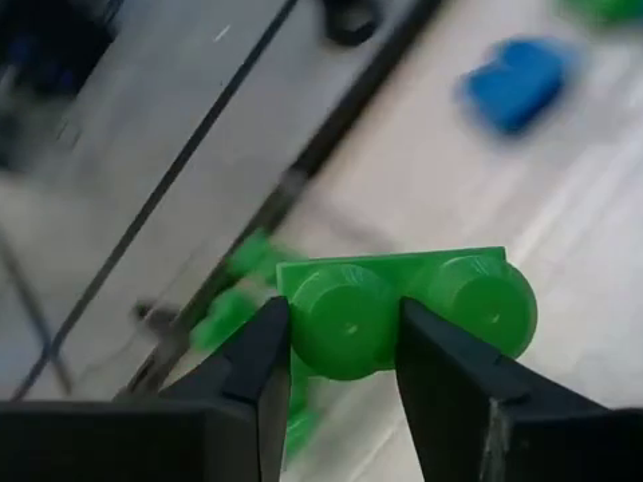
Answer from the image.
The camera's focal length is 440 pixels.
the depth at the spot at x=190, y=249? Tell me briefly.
It's 162.2 centimetres away.
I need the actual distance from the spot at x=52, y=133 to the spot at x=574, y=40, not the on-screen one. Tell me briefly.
Straight line: 269.5 centimetres.
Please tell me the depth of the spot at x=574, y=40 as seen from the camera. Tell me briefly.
Roughly 35.4 centimetres from the viewpoint.
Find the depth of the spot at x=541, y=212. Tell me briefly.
I'd say 32.7 centimetres.
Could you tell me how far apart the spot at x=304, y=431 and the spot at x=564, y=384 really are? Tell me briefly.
Approximately 18.8 centimetres.
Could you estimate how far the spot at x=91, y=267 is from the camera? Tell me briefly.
About 185.8 centimetres from the camera.
